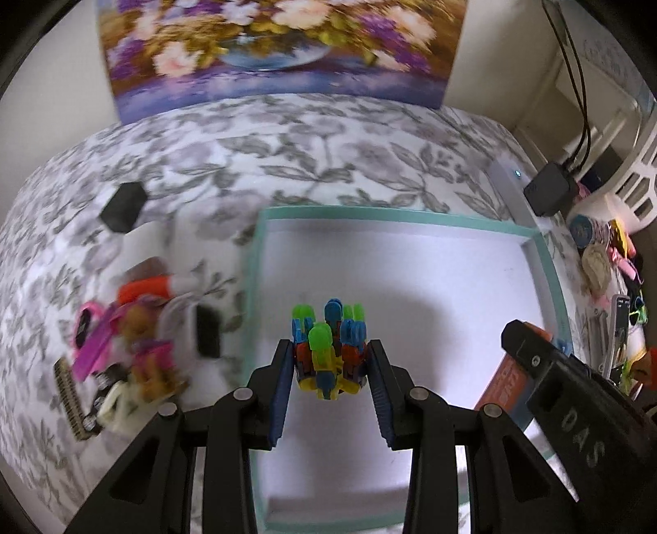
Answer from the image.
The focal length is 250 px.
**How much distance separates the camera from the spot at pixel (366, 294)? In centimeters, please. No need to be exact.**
19

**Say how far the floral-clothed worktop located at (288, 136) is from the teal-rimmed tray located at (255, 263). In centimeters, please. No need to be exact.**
18

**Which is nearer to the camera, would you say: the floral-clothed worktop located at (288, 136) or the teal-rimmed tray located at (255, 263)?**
teal-rimmed tray

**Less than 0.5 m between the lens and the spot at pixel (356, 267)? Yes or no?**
Yes.

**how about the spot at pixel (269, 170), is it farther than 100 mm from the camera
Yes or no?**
Yes.

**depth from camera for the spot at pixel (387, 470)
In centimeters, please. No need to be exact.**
14

